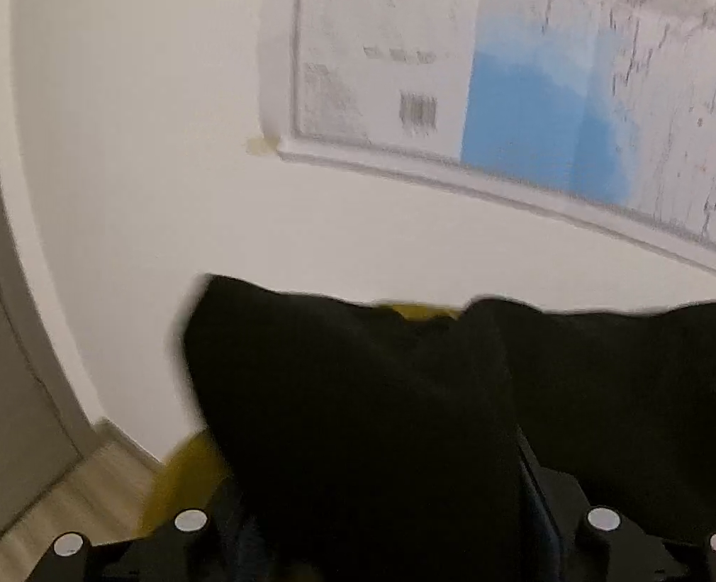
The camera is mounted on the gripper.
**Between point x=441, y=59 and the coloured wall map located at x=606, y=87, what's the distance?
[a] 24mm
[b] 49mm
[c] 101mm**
[c] 101mm

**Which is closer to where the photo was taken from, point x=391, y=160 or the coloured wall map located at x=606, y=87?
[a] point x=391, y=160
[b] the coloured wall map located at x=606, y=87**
[b] the coloured wall map located at x=606, y=87

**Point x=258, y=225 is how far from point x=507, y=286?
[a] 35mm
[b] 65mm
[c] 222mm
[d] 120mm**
[c] 222mm

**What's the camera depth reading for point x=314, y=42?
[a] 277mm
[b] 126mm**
[a] 277mm

